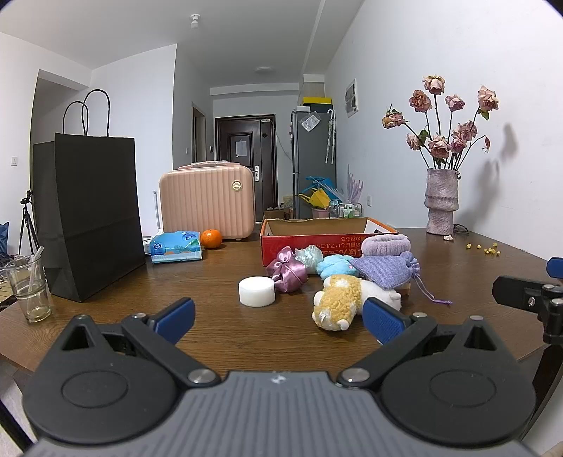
At what distance from the camera does the surface at (342, 26) appear in m? 2.02 m
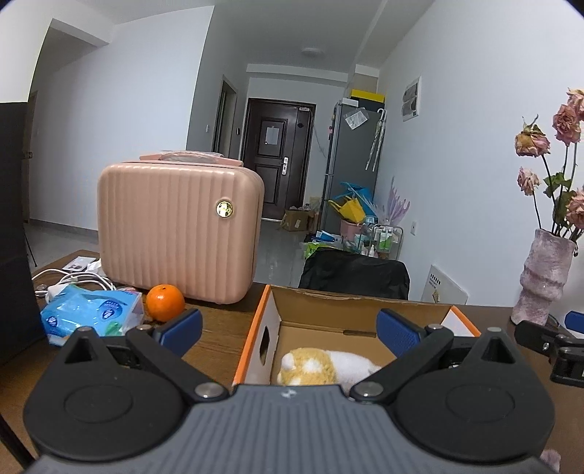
At what distance from the camera does the surface at (449, 178) appear in m? 1.31 m
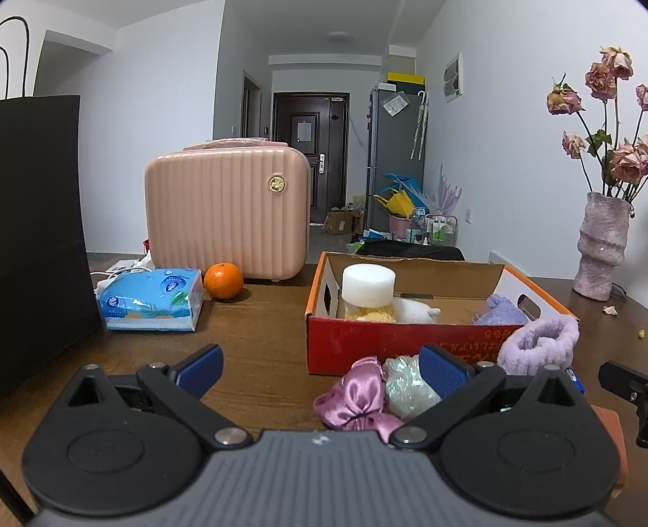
At what distance from the camera does the surface at (359, 110) appear in m? 4.21 m
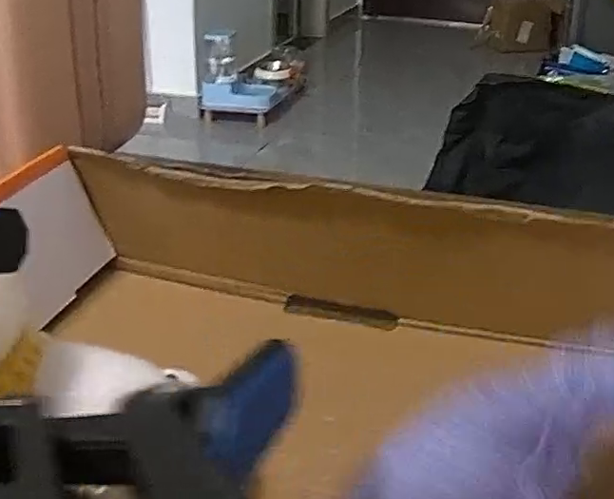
At what distance from the camera does the surface at (295, 17) appear in m? 3.63 m
